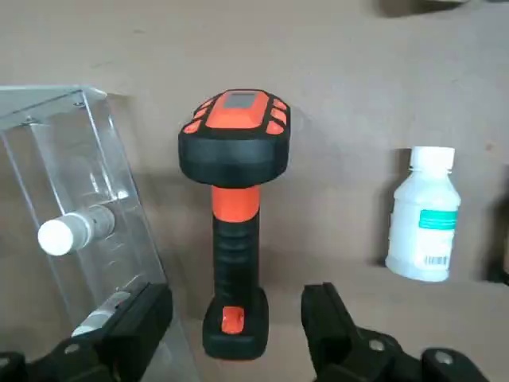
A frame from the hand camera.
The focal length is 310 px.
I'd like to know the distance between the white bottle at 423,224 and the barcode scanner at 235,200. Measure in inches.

5.5 inches.

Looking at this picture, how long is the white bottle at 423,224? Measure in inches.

3.8 inches.

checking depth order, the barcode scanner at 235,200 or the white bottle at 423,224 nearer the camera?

The barcode scanner.

